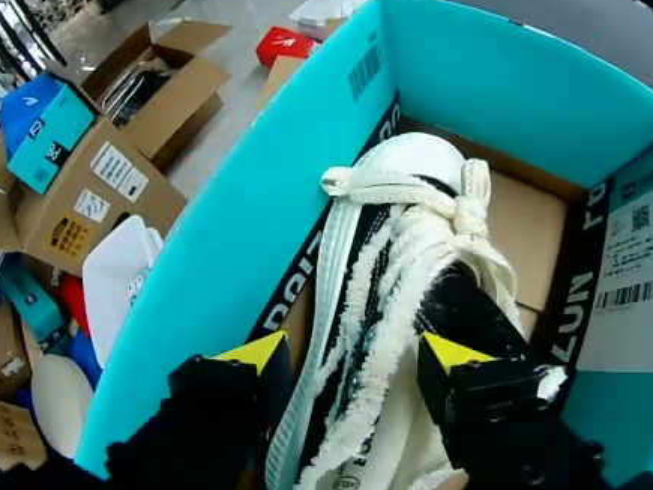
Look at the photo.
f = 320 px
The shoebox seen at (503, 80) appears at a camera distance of 15.9 cm.
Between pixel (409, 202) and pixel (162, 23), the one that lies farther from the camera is pixel (162, 23).
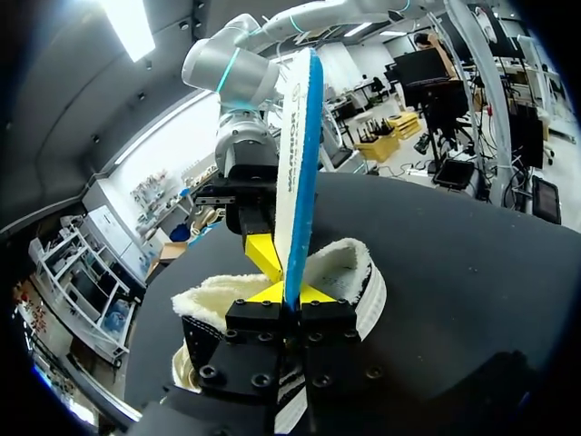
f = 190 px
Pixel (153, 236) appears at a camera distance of 272.4 cm.
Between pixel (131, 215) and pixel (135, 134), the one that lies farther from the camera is pixel (131, 215).
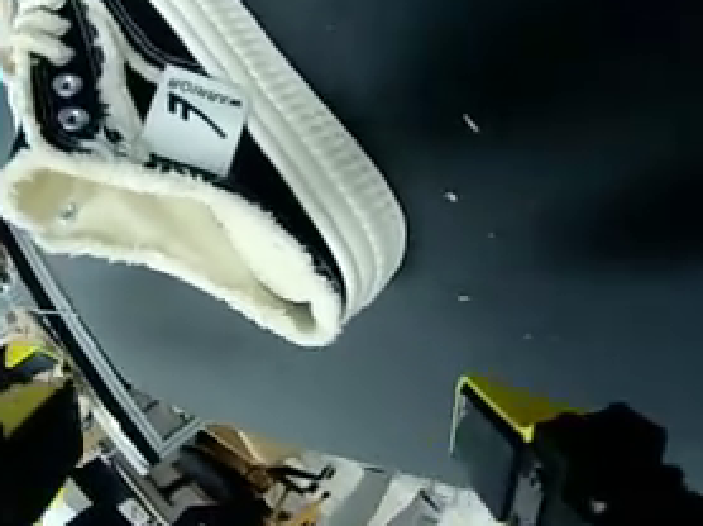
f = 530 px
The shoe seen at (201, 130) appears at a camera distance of 18.3 cm.
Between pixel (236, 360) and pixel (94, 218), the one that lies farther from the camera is pixel (236, 360).
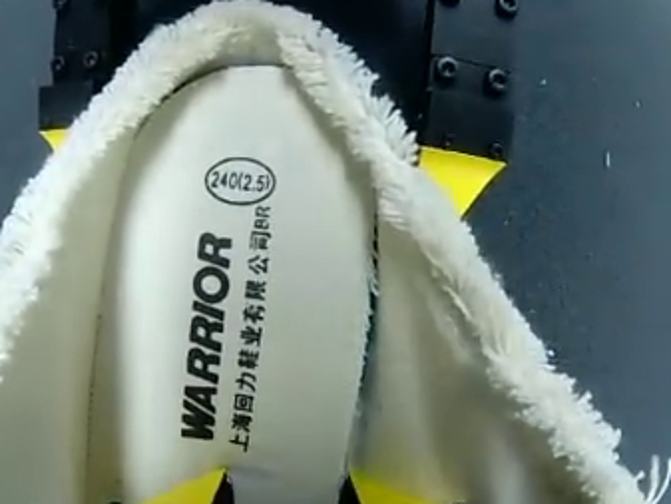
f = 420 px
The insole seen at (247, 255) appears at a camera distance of 9.5 cm.
